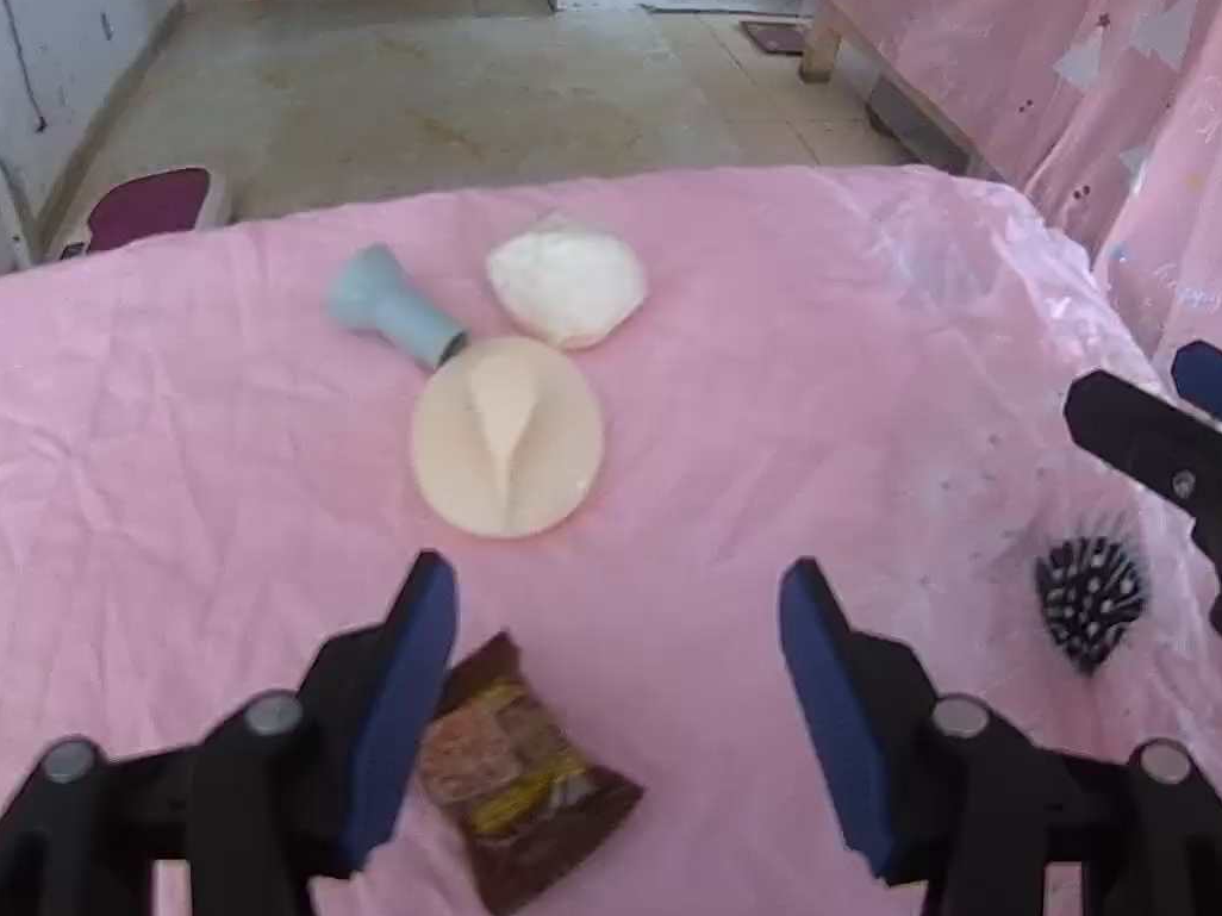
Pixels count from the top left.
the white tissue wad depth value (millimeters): 247
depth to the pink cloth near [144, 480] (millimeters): 211
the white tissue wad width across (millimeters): 48
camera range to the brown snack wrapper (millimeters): 154
